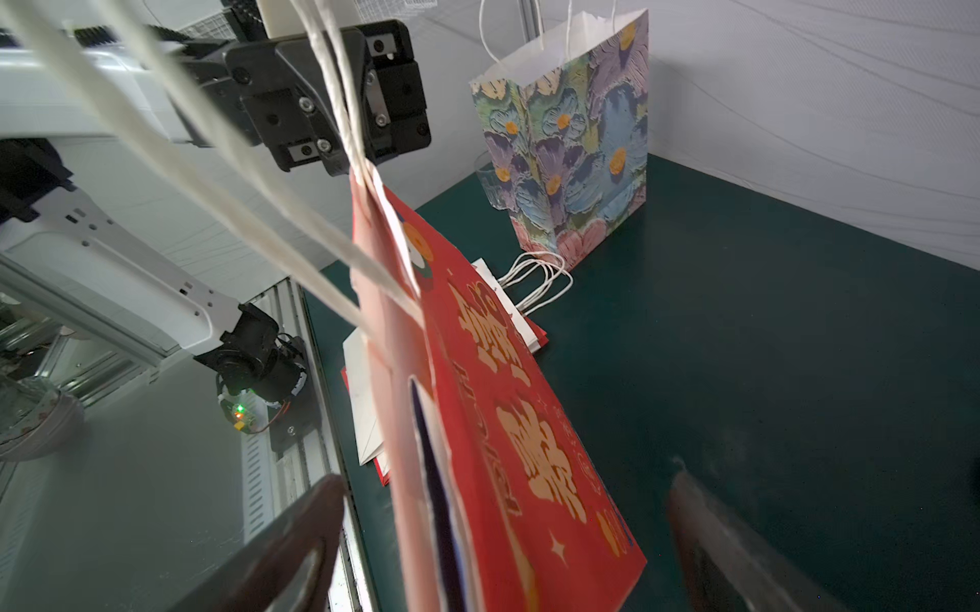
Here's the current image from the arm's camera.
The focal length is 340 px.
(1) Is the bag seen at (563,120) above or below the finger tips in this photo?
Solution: Above
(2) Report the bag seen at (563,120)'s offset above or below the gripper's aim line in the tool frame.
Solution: Up by 3.2 inches
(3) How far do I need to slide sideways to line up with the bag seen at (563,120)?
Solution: Right by 2.8 inches
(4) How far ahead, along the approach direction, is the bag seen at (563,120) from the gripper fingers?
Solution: 15.9 inches
